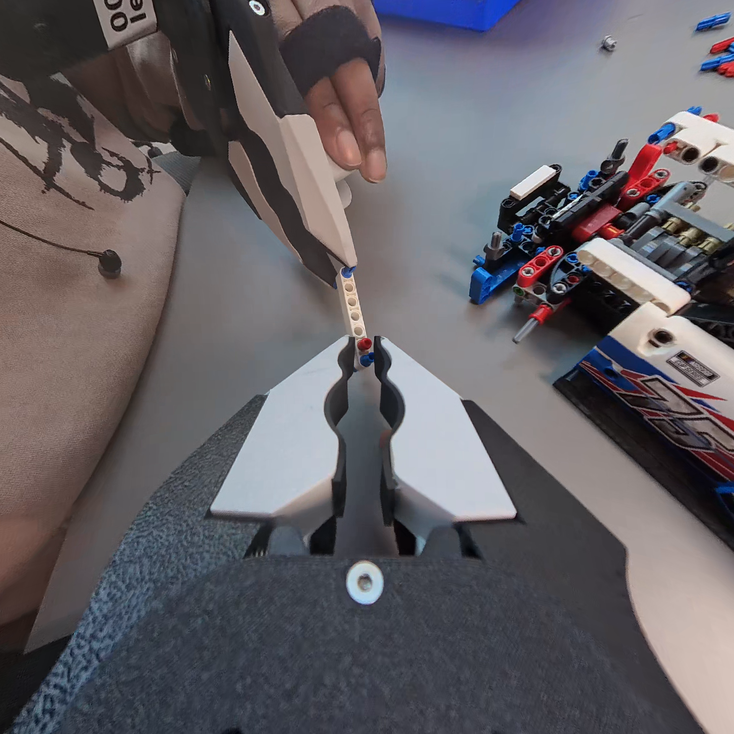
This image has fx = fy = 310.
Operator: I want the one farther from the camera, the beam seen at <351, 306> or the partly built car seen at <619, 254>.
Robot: beam
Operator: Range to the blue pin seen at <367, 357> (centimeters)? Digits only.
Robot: 14.7
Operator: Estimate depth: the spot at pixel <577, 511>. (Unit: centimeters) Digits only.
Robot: 6.5
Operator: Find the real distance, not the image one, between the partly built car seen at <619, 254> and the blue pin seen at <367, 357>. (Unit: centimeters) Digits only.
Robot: 10.8
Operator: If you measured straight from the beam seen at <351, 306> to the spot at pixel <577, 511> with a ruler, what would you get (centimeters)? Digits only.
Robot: 12.6
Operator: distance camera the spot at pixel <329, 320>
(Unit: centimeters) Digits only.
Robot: 19.6
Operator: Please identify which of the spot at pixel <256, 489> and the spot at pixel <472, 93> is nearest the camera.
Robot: spot at pixel <256, 489>
